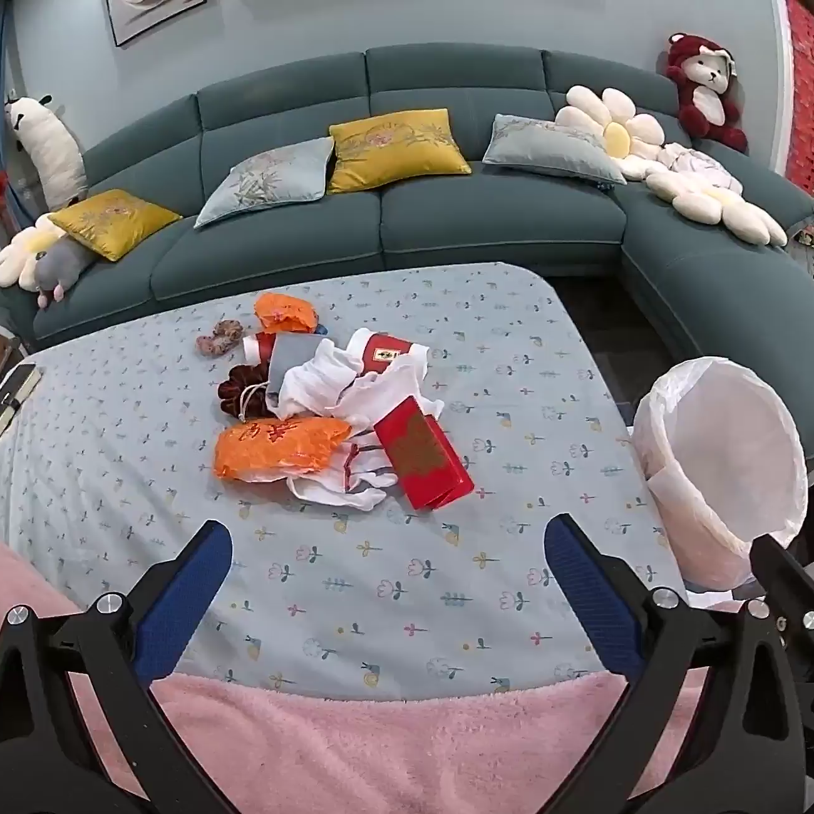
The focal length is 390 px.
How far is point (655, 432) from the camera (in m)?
0.307
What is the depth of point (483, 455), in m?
0.355
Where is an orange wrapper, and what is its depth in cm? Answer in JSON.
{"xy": [281, 312], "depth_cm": 43.8}
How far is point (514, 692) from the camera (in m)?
0.208
